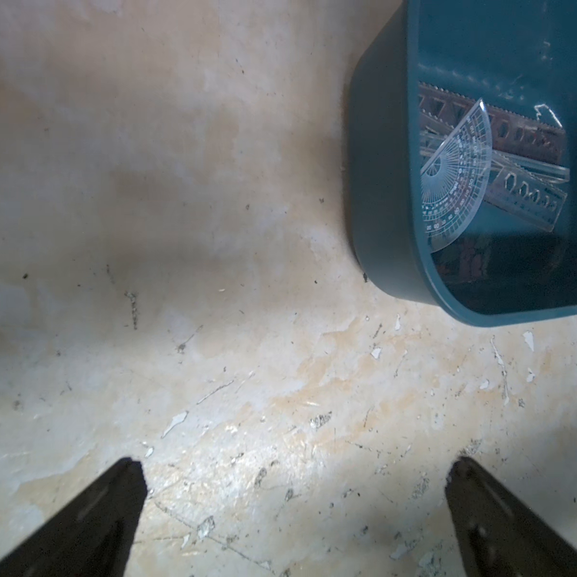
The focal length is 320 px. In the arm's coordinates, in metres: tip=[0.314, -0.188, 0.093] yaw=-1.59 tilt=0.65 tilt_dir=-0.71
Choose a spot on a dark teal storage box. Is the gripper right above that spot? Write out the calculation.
Dark teal storage box: pixel (568, 55)
Going straight down, the gripper lands at: (234, 395)
Error right in the picture ≈ 0.216 m
Error up in the picture ≈ 0.200 m
Picture right, in the arm's axes = (cos(yaw), sin(yaw)) = (cos(-1.59), sin(-1.59)) = (-0.019, -1.000)
Picture up, in the arm's axes = (-sin(yaw), cos(yaw)) = (1.000, -0.019)
Move = error right × picture right + error up × picture up = 0.216 × (-0.019, -1.000) + 0.200 × (1.000, -0.019) = (0.196, -0.220) m
Goal = tip + move = (0.314, -0.188) + (0.196, -0.220) = (0.510, -0.408) m
Distance to move = √(0.196² + (-0.220)²) = 0.295 m
Lined up (within 0.02 m)? 0.295 ≥ 0.02, so no
